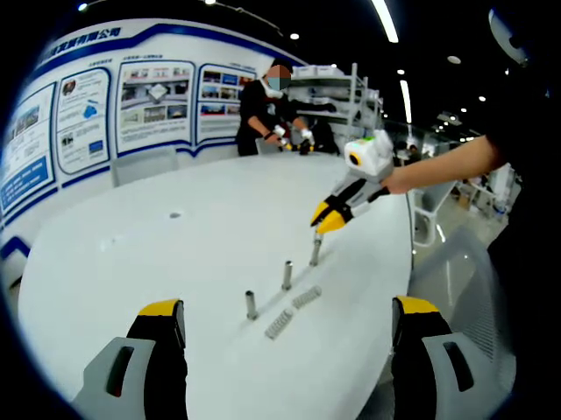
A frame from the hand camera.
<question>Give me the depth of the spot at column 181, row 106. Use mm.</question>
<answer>1652 millimeters</answer>
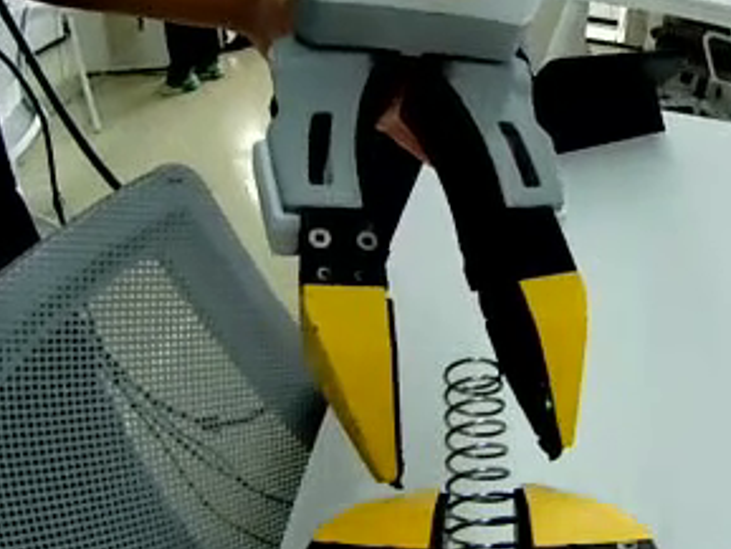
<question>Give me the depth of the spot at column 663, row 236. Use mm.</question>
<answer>418 millimeters</answer>
